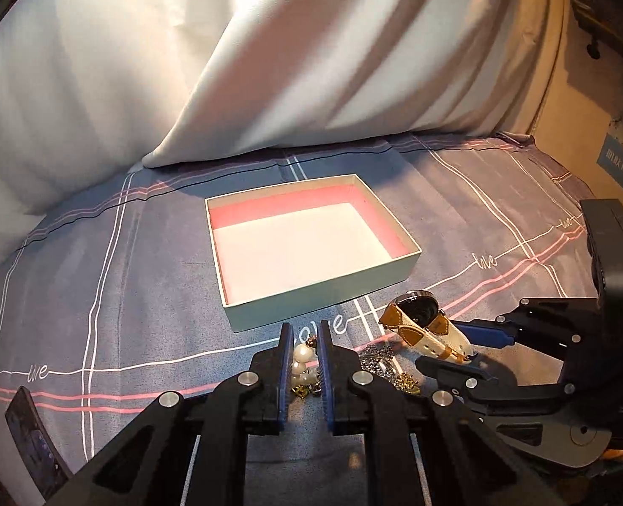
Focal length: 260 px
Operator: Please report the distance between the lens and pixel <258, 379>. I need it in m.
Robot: I'd estimate 0.074 metres.
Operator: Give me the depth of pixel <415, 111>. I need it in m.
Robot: Close to 0.429 metres.
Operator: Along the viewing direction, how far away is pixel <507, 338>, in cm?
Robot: About 13.1 centimetres.
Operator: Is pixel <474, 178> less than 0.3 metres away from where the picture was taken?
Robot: No
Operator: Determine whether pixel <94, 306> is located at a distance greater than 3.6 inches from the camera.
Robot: Yes
